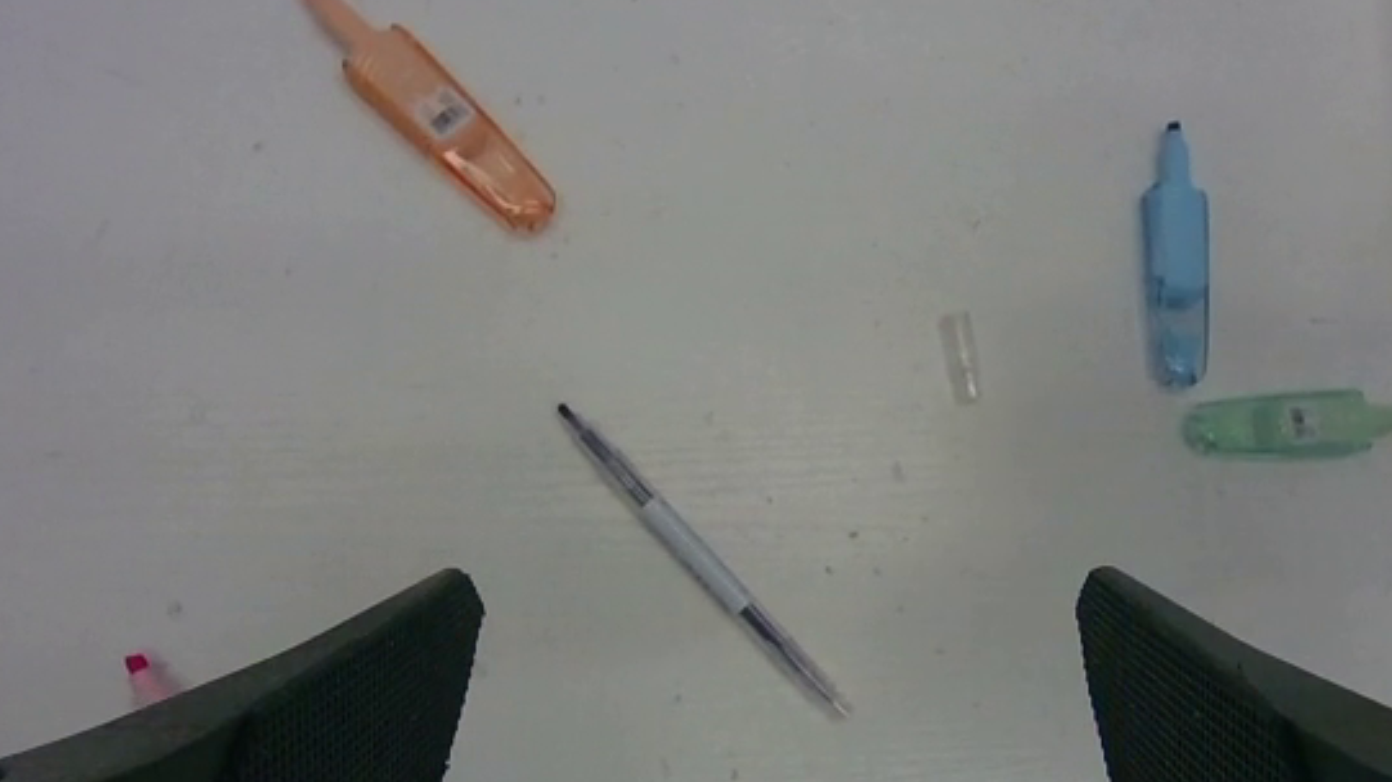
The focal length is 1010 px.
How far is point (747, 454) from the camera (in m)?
0.357
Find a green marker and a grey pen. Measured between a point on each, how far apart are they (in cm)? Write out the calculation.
Green marker: at (1295, 423), depth ≈ 40.1 cm
Grey pen: at (665, 523), depth ≈ 34.0 cm
Difference in the image plane ≈ 24.6 cm
Depth difference = 40.1 - 34.0 = 6.1 cm
Distance = √(difference in the image plane² + depth difference²) = √(24.6² + 6.1²) = 25.3 cm
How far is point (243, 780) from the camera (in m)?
0.090
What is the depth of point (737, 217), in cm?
37.0
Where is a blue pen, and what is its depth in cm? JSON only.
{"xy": [1174, 204], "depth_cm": 40.3}
